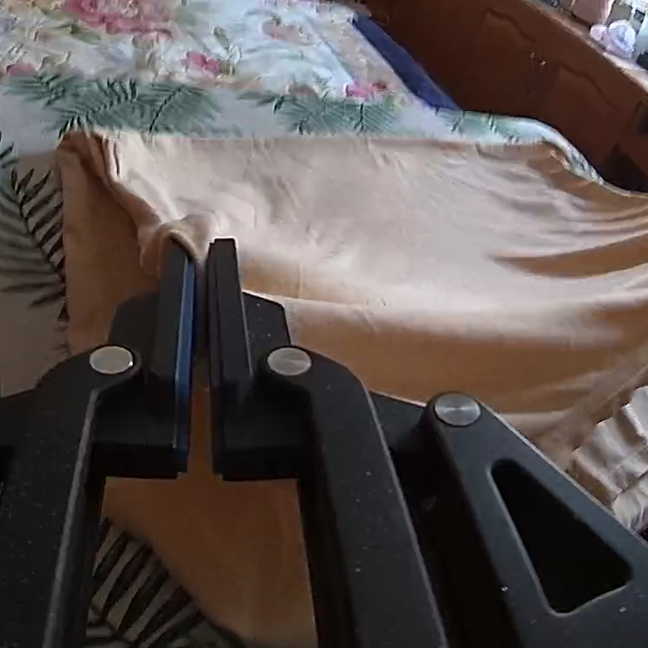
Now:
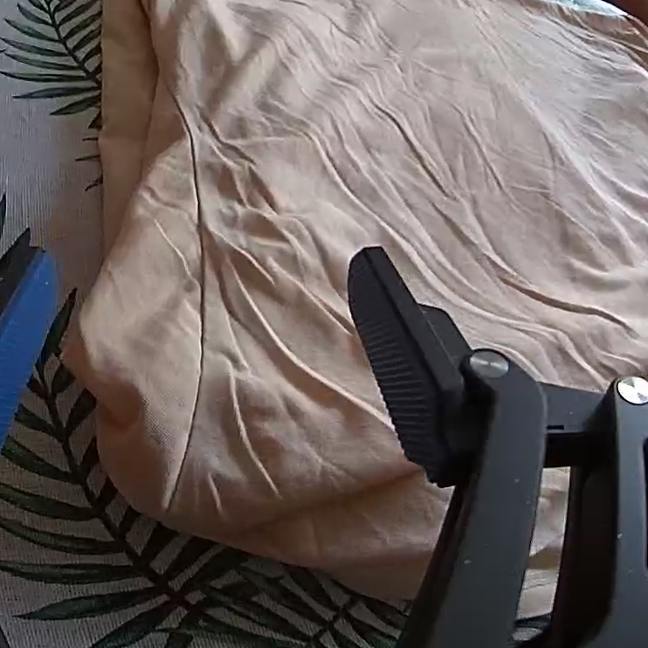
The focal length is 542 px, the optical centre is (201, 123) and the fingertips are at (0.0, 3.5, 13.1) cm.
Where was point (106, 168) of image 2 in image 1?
[73, 351]
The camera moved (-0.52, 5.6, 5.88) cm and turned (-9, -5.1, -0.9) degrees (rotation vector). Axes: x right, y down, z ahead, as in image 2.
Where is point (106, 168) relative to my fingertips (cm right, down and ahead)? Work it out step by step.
Match in image 1: (73, 351)
Lens distortion: too large to triangulate
Depth by eye ≈ 20.0 cm
Right of the camera = (x − centre x) × depth / focal length = (106 − 201) × 20.0 / 542 = -3.5 cm
Down from the camera = (y − centre y) × depth / focal length = (168 − 123) × 20.0 / 542 = 1.7 cm
From the fingertips = (right, down, depth) − fingertips = (-3.5, 1.7, 20.0) − (0.0, 3.5, 13.1) = (-3.5, -1.8, 6.9) cm
If I closed now, would that point be between the fingertips? no
